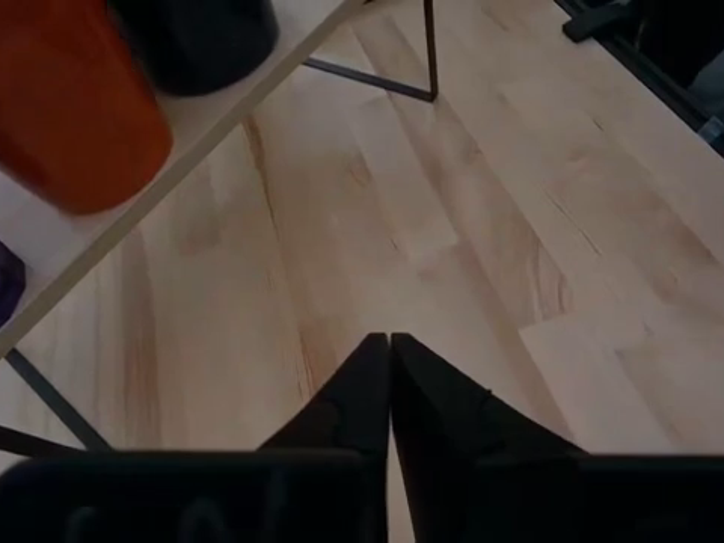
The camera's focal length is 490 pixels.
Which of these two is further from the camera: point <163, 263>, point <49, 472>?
Point <163, 263>, I'd say.
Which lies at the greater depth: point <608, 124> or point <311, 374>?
Point <608, 124> lies farther out.
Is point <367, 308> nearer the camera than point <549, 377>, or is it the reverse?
Point <549, 377> is closer to the camera.
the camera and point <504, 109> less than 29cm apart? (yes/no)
No
